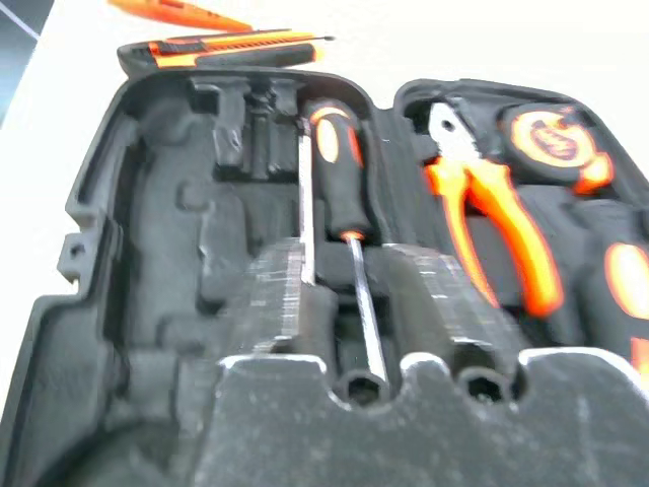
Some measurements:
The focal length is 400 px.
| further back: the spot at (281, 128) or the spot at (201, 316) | The spot at (281, 128). |
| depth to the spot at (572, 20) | 36 cm. |
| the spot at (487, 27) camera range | 33 cm. |
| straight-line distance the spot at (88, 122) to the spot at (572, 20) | 41 cm. |
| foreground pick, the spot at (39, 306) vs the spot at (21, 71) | The spot at (39, 306). |
